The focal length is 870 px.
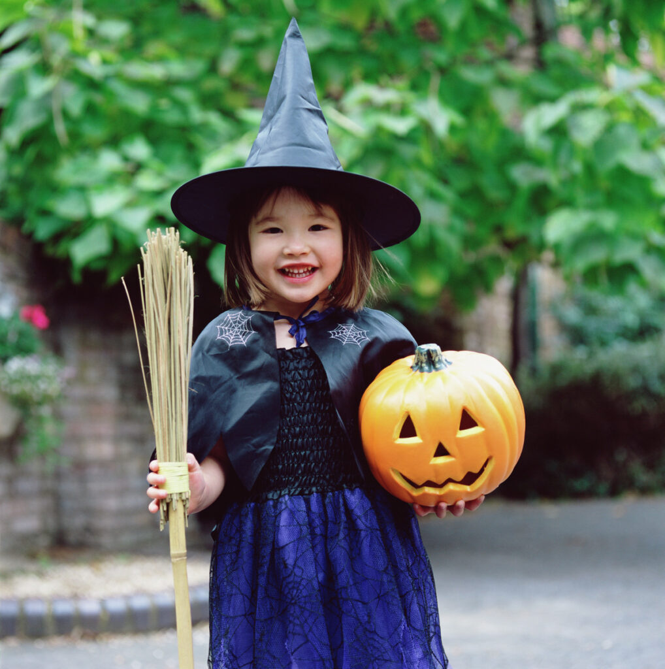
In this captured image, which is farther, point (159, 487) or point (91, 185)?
point (91, 185)

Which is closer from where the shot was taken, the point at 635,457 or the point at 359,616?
the point at 359,616

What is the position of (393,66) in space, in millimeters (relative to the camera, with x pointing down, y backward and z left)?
(-1581, -5156, -361)

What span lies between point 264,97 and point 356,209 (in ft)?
12.2

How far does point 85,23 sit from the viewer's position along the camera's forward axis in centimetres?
444

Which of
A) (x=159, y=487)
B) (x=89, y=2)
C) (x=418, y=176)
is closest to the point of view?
(x=159, y=487)

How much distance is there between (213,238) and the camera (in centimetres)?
231

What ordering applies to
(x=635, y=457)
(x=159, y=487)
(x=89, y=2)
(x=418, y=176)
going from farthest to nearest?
(x=635, y=457)
(x=89, y=2)
(x=418, y=176)
(x=159, y=487)

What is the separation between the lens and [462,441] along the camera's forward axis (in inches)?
77.2

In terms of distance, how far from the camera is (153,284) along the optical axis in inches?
74.4

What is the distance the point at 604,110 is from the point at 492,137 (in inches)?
32.8

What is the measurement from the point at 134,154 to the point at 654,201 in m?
2.70

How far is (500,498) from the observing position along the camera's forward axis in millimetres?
9648

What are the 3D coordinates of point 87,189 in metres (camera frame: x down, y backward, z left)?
(-0.76, -4.59, 1.29)

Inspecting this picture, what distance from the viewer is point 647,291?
37.1ft

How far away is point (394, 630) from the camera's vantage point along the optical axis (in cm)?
198

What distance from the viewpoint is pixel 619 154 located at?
4.12 m

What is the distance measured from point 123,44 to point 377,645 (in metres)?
4.31

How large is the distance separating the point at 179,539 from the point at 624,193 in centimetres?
319

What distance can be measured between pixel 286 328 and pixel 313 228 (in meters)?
0.26

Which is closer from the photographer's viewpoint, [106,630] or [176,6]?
[106,630]

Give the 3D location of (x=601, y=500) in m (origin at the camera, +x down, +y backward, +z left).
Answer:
(1.75, -9.21, -2.85)

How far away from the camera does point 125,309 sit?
6.16 meters
